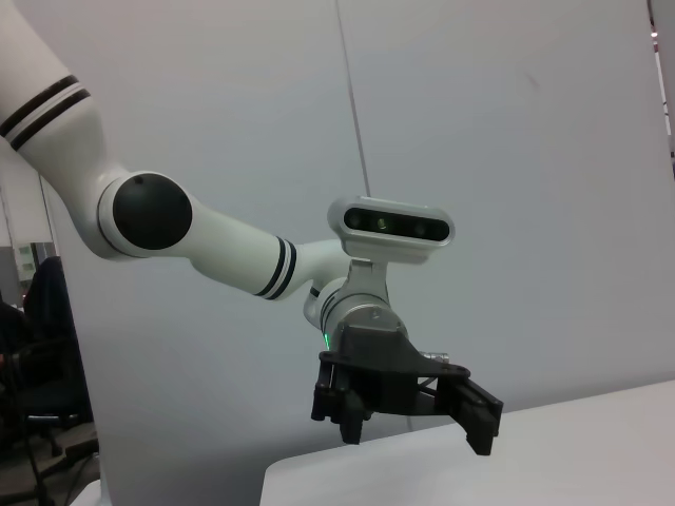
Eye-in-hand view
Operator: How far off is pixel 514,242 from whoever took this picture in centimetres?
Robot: 88.4 centimeters
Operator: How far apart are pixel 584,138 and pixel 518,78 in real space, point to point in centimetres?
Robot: 12.5 centimeters
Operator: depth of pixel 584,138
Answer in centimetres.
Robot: 88.5 centimeters
